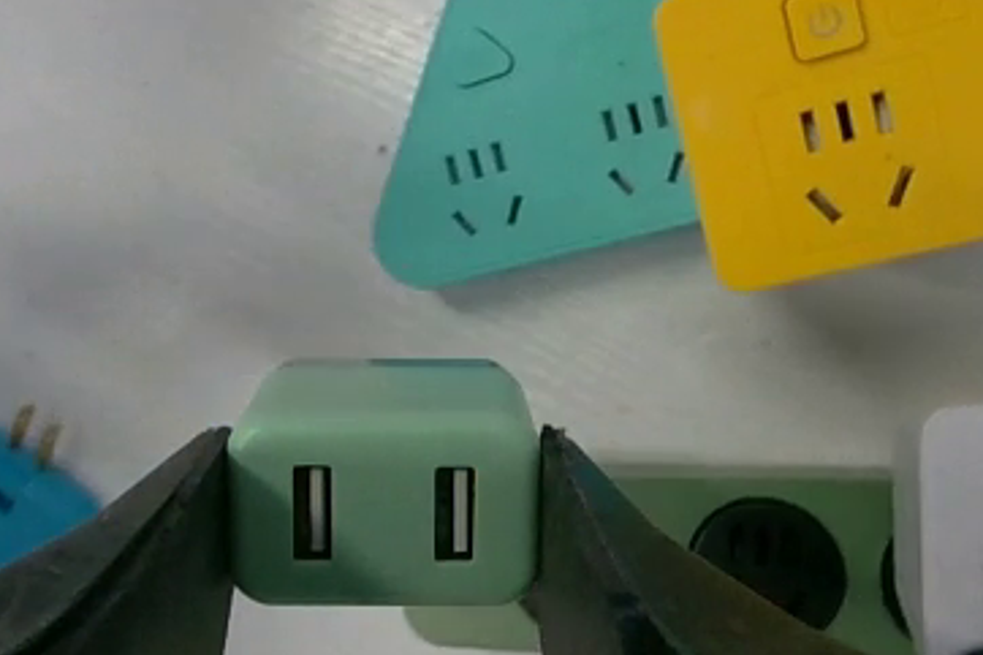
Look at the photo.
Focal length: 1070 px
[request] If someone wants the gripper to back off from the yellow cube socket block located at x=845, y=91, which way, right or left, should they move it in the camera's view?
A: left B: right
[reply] A: left
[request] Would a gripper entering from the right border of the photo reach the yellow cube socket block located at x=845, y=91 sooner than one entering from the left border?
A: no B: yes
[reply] B: yes
